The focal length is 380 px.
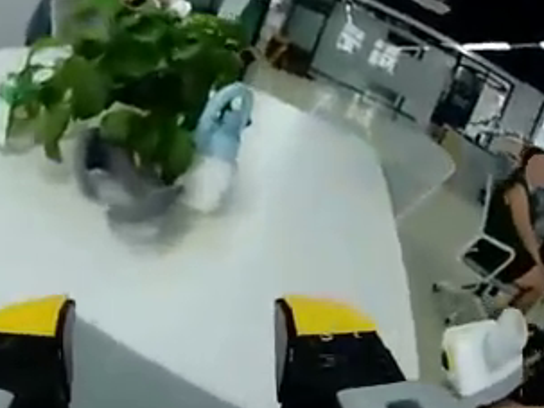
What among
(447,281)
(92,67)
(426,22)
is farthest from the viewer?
(426,22)

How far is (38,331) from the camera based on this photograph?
84mm

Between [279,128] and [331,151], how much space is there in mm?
193

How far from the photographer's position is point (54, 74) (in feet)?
1.500

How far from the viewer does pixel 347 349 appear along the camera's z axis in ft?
0.255

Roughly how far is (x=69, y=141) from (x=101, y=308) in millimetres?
343

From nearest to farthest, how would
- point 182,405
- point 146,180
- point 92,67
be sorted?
point 182,405
point 92,67
point 146,180

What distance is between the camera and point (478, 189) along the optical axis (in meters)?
5.086

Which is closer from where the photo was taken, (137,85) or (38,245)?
(38,245)

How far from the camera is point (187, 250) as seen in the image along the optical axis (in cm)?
51.5

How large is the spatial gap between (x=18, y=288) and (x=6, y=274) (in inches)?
0.91

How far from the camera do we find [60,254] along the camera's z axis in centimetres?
39.1

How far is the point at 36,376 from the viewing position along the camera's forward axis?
0.225ft

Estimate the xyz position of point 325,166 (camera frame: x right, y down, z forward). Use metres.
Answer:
(0.158, -0.106, 1.108)

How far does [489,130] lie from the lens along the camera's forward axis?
5.081 metres

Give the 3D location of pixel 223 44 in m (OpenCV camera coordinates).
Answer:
(-0.068, -0.238, 0.531)

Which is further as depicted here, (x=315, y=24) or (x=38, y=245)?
(x=315, y=24)

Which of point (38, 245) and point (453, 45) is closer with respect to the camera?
point (38, 245)

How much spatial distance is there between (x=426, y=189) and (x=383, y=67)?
479.5cm

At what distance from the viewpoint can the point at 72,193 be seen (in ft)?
1.620

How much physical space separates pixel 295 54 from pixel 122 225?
17.874 feet

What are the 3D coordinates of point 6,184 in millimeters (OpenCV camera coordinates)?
(-360, -13, 431)

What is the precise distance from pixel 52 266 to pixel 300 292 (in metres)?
0.336
